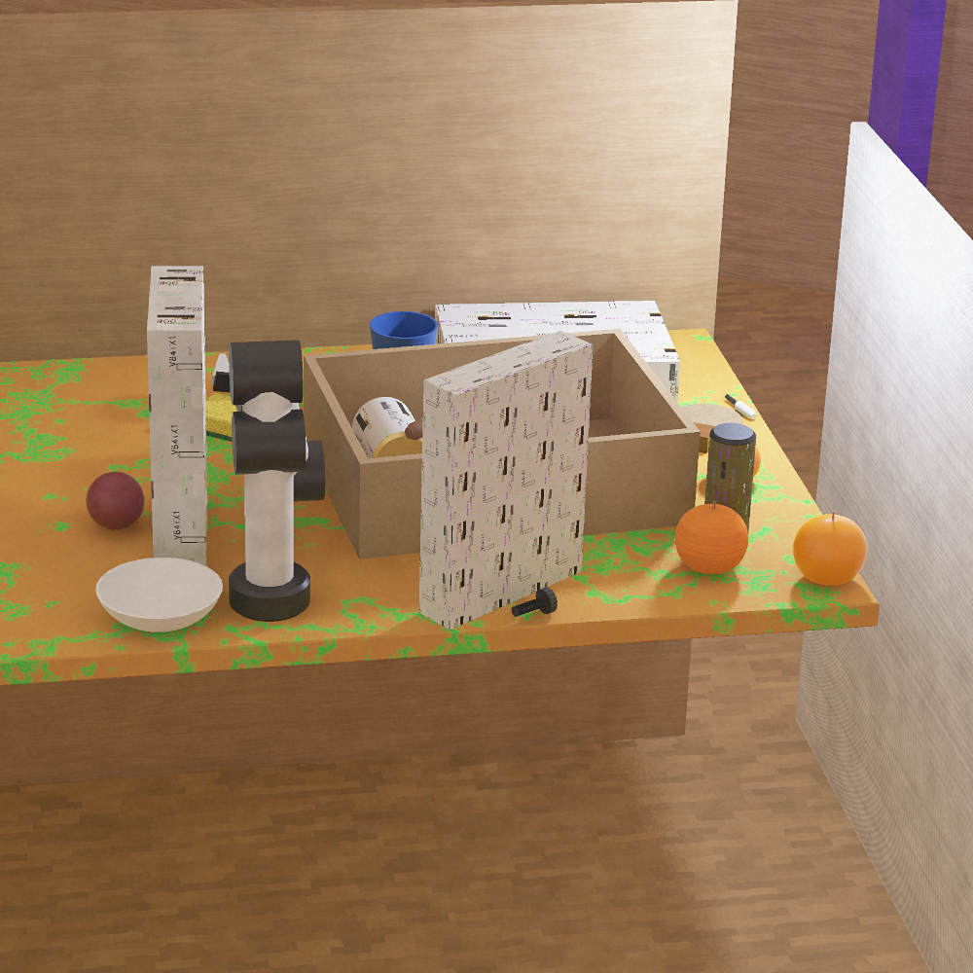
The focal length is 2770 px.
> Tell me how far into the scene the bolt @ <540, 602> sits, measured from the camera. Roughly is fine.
3.0 metres
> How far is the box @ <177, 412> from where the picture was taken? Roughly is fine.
3.0 metres
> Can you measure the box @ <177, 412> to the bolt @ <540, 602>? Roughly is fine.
0.4 metres
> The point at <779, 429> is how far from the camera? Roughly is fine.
5.0 metres
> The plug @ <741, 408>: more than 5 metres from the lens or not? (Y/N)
N
